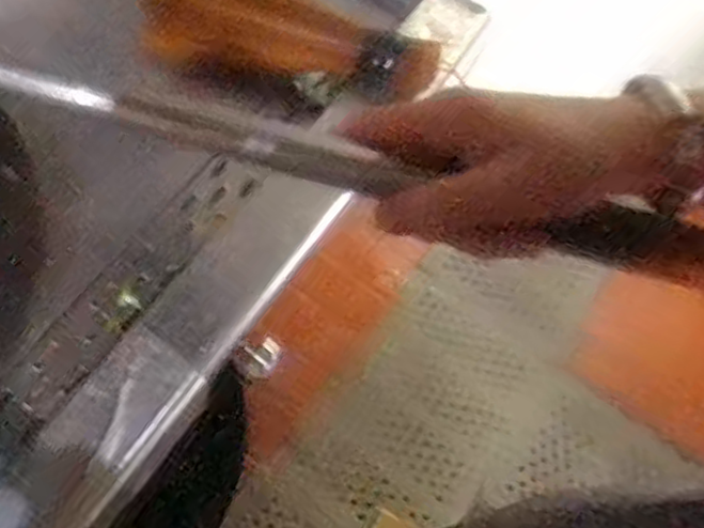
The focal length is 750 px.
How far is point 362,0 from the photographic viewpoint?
88.7 cm

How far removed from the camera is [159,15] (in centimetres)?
73.6

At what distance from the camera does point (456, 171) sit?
332 millimetres

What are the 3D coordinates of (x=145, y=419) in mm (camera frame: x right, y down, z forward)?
(-160, 119, 583)

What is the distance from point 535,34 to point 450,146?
66.1 centimetres

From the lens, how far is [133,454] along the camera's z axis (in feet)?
1.888

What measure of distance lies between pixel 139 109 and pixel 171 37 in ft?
1.612

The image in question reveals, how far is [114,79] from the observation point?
2.576 ft

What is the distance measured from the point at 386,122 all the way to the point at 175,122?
3.59 inches

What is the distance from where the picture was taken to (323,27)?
725 millimetres

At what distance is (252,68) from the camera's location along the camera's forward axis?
76.7 centimetres

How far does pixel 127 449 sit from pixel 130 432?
0.49 inches

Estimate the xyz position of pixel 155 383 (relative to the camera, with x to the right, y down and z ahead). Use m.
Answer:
(-0.154, 0.093, 0.589)

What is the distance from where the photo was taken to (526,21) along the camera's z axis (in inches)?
35.38

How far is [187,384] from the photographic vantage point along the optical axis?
597 millimetres

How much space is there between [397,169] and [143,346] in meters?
0.331

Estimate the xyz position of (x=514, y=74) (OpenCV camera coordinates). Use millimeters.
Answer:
(201, -249, 1023)
